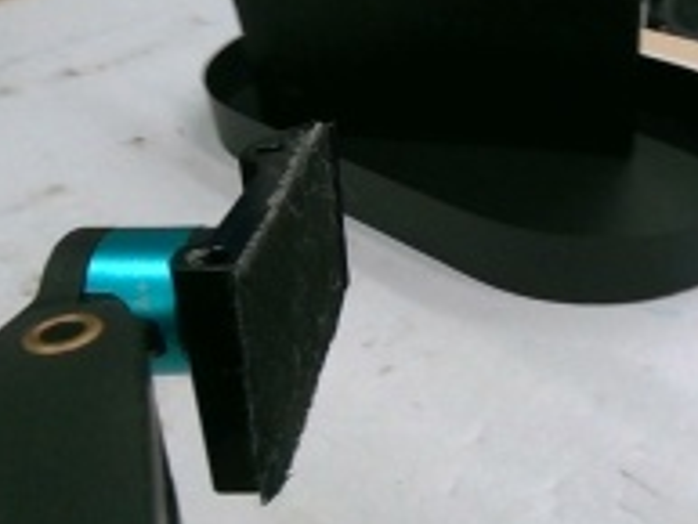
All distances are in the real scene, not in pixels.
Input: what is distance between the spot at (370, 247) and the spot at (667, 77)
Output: 16.8 cm
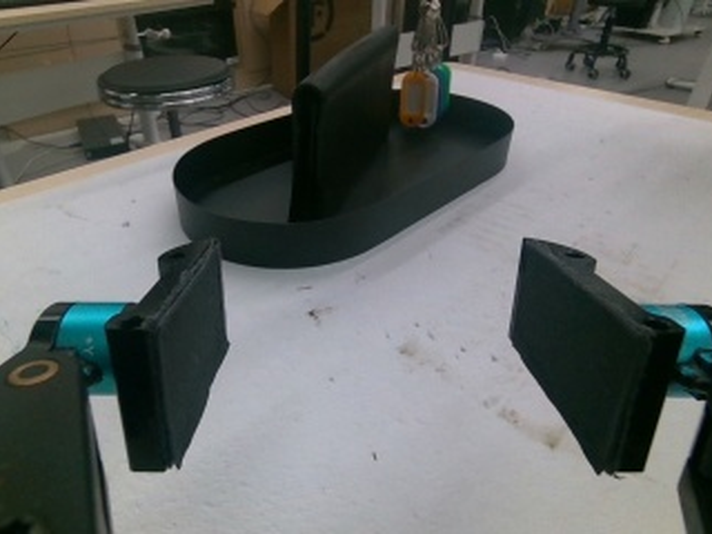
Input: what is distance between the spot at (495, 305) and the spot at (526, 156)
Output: 21.3 cm
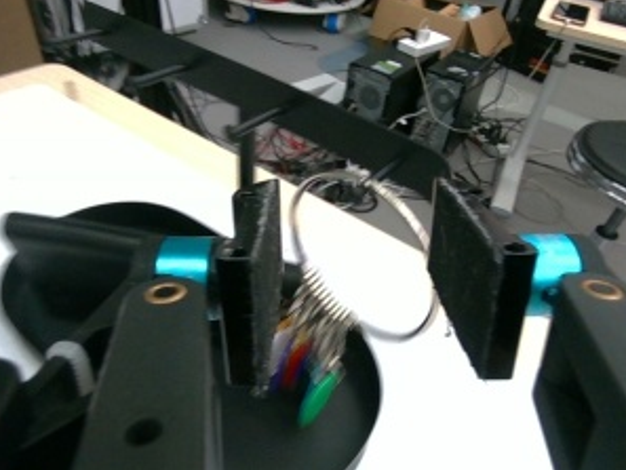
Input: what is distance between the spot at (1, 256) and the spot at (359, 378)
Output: 30.7 cm
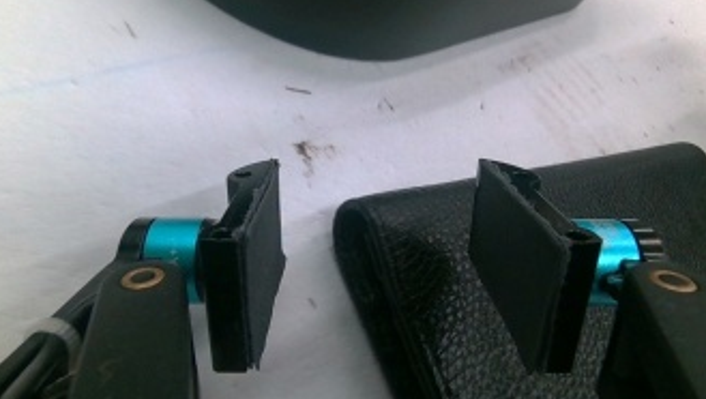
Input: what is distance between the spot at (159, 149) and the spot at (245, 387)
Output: 6.0 cm
